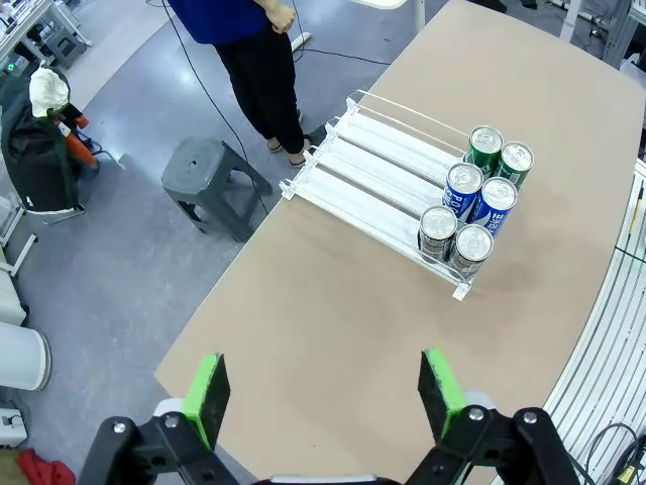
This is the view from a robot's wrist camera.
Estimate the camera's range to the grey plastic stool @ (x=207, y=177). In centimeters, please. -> The depth is 132.3 cm.
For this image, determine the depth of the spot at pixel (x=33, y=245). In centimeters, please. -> It's 198.8 cm away.
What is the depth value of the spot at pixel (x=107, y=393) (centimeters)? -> Depth: 151.5 cm.
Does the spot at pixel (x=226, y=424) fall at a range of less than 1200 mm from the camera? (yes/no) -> yes
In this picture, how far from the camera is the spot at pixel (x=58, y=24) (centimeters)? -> It's roughly 280.7 cm from the lens.
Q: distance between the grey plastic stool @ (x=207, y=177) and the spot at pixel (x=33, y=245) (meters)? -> roughly 1.759 m
